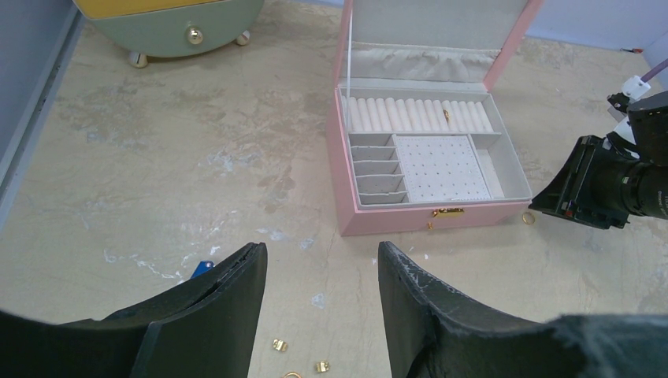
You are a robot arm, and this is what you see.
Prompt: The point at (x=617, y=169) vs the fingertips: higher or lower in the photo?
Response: Higher.

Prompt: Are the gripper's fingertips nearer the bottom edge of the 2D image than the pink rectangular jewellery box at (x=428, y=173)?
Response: Yes.

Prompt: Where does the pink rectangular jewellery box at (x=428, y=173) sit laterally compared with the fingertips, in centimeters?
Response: 11.4 centimeters right.

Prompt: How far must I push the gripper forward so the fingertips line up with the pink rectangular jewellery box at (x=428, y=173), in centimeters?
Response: About 20.8 centimeters.

